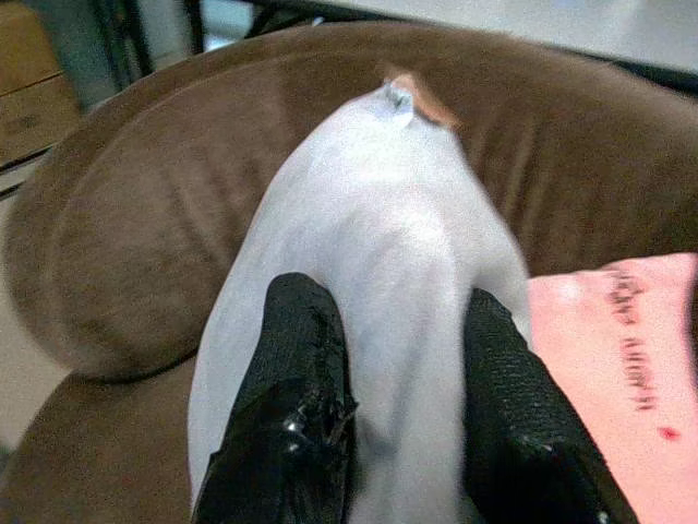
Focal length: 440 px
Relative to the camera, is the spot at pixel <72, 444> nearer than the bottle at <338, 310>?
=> Not in the image.
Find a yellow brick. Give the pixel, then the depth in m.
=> Yellow brick not found.
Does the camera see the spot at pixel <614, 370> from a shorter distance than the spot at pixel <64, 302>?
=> Yep.
